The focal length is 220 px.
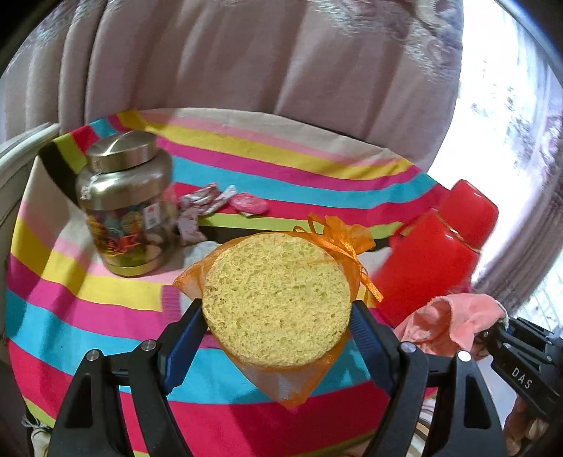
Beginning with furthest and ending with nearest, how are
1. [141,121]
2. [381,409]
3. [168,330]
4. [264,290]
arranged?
[141,121], [381,409], [264,290], [168,330]

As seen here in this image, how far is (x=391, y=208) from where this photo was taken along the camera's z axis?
52.0 cm

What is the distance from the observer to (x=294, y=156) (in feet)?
1.716

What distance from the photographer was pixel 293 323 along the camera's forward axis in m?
0.096

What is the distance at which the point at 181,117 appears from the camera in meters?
0.418

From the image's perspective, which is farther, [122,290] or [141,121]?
[141,121]

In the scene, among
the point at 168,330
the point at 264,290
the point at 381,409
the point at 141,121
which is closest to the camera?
the point at 168,330

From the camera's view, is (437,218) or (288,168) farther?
(288,168)

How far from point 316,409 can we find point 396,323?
0.171 metres

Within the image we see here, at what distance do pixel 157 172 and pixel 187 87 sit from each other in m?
0.334

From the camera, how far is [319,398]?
19.1 centimetres

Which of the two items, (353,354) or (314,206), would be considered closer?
(353,354)

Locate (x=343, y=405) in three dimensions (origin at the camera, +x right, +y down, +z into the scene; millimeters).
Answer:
(75, 185, 186)

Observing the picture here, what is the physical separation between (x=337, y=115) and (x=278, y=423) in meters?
0.641

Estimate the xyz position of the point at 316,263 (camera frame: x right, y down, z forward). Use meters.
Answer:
(0.021, 0.011, 0.114)

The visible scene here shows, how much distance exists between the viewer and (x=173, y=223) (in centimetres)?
28.0

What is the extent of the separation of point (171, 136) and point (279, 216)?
12.64 inches

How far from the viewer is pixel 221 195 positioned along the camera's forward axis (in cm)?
43.6

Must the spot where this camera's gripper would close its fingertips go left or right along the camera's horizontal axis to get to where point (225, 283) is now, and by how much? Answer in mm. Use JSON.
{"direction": "left", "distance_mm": 26}

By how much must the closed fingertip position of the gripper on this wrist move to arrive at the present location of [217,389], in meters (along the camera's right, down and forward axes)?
(-0.060, 0.116, 0.049)

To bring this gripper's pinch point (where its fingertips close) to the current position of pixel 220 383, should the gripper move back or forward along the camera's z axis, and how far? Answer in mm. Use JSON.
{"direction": "forward", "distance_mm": 54}

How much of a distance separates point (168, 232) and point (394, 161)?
0.643 metres

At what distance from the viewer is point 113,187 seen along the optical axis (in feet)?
0.563

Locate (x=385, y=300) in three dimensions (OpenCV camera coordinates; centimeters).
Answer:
(15.8, 8.5, 28.2)

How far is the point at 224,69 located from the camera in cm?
36.3

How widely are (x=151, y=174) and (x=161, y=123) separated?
0.323 meters

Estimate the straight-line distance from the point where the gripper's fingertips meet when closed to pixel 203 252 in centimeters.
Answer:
17.9
